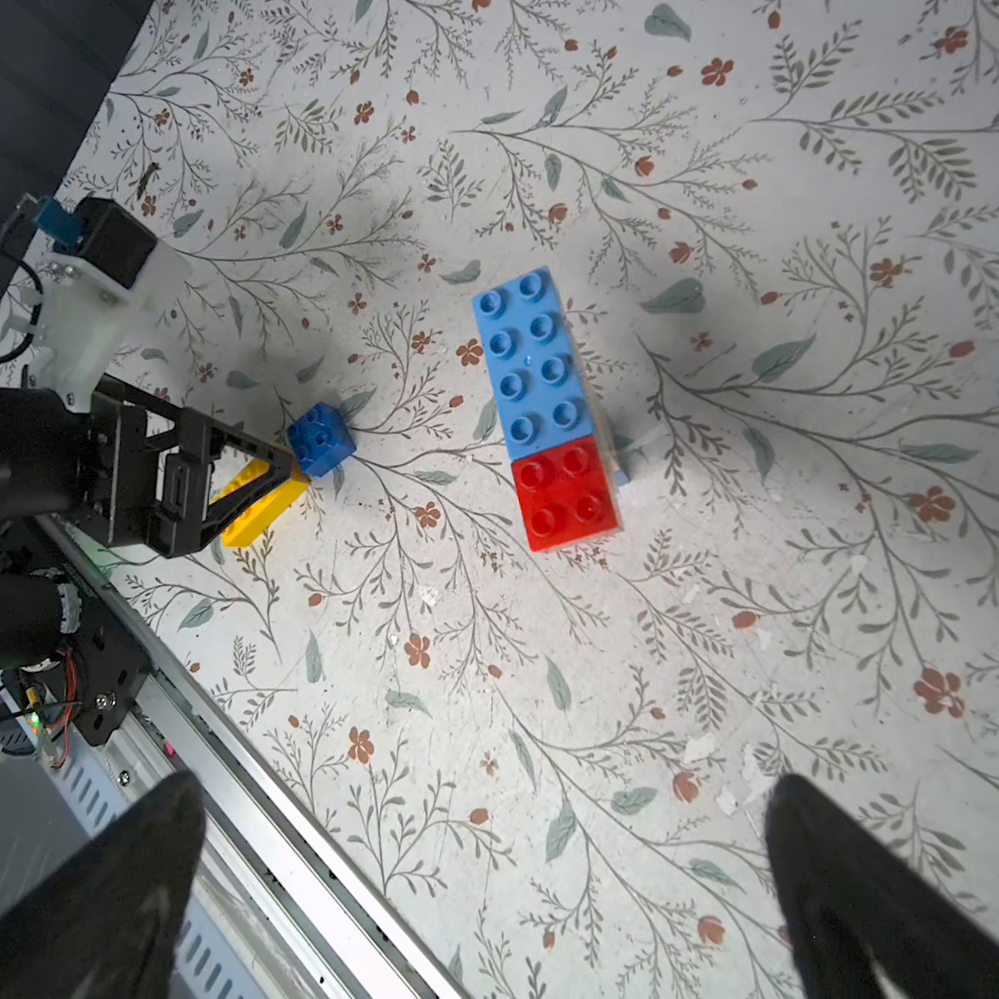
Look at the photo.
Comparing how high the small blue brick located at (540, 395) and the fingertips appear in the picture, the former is higher.
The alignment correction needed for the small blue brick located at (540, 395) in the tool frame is 16 mm to the right and 21 mm up.
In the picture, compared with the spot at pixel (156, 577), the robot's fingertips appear lower.
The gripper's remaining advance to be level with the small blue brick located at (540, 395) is 136 mm.
